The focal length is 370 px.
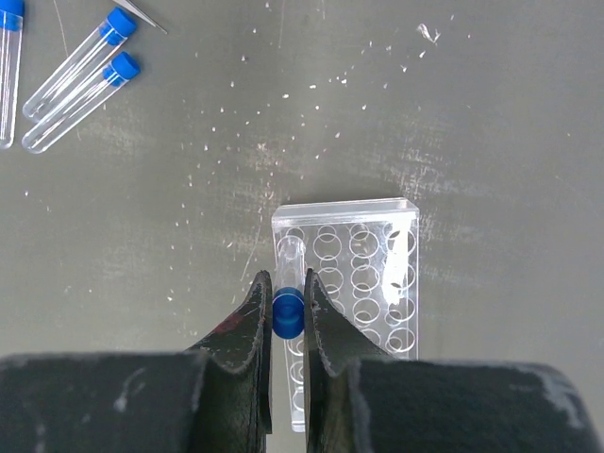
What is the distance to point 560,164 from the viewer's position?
208mm

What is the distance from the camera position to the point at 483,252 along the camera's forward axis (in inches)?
8.82

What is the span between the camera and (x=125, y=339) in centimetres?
25.6

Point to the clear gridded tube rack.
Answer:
[372, 274]

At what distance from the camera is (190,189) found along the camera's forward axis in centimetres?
22.5

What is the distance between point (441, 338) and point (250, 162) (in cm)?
16.6

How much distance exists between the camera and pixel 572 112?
0.659 feet

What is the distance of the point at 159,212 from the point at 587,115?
0.25 metres

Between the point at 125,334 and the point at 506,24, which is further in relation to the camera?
the point at 125,334

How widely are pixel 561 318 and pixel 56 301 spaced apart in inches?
13.15

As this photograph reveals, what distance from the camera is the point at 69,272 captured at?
245 millimetres

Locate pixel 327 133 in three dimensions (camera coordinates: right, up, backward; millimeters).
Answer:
(14, 55, -212)

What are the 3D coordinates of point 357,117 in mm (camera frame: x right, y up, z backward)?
(31, 63, -209)

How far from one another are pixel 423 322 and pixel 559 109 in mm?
146

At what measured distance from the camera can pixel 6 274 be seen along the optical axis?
24.9cm

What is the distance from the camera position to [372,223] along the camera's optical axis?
22.6 centimetres

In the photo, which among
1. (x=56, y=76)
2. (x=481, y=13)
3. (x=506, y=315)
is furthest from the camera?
(x=506, y=315)

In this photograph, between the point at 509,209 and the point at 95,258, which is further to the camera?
the point at 95,258

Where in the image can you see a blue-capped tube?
(287,253)
